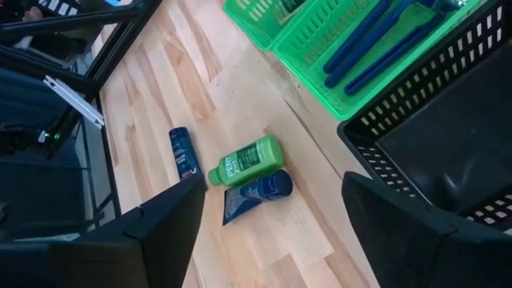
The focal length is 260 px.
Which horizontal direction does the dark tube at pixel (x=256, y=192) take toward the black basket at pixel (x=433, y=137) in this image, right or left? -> Right
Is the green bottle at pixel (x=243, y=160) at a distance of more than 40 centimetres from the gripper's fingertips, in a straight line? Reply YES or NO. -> NO
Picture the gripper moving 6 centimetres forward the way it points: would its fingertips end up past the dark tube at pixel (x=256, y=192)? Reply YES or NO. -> NO
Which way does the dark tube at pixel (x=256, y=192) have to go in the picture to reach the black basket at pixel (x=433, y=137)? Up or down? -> Up
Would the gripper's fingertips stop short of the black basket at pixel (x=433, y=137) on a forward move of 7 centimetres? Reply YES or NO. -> YES
